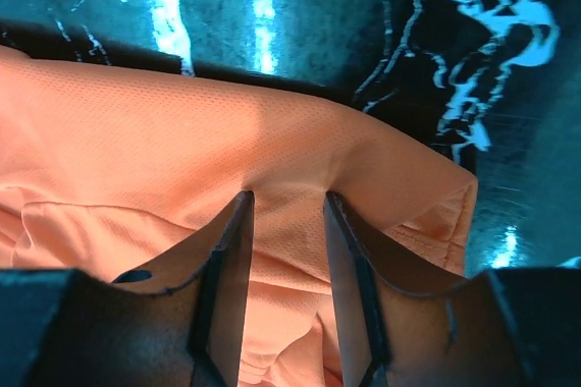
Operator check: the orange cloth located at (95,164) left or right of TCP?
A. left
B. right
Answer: A. left
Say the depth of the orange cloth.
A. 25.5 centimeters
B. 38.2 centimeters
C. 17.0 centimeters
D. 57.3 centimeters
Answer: C. 17.0 centimeters
